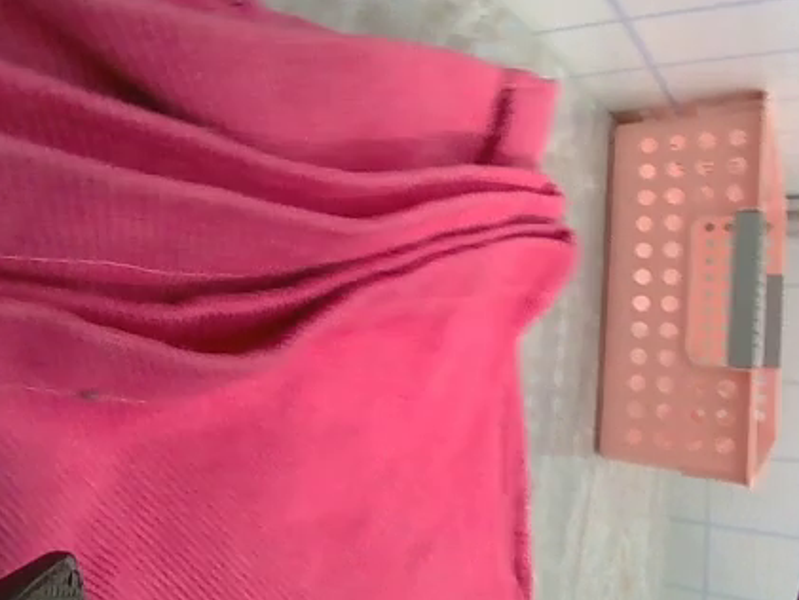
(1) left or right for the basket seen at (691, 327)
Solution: Right
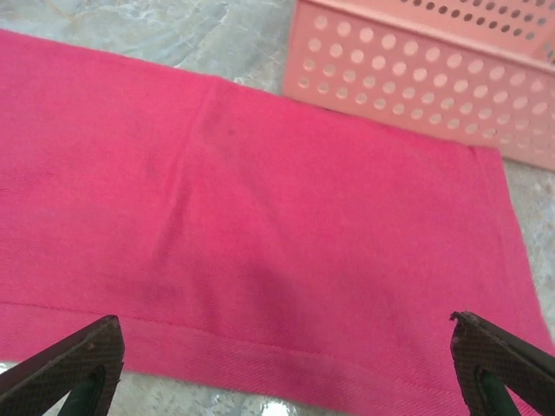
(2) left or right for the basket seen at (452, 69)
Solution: Right
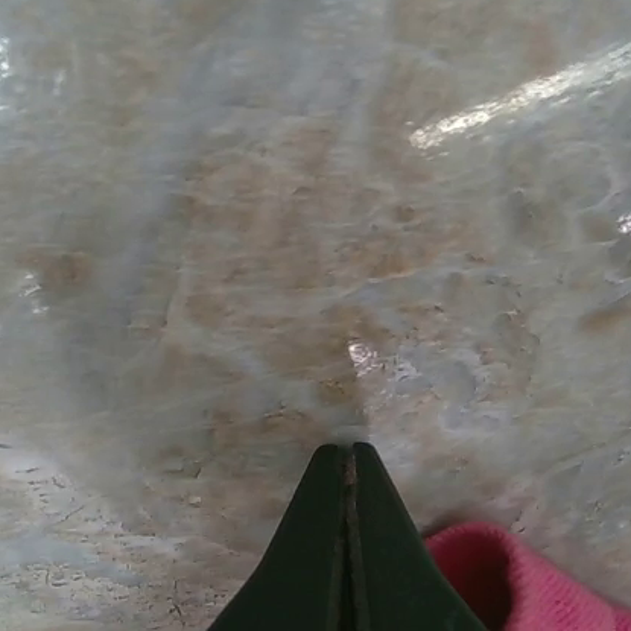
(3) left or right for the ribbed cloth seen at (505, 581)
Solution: Right
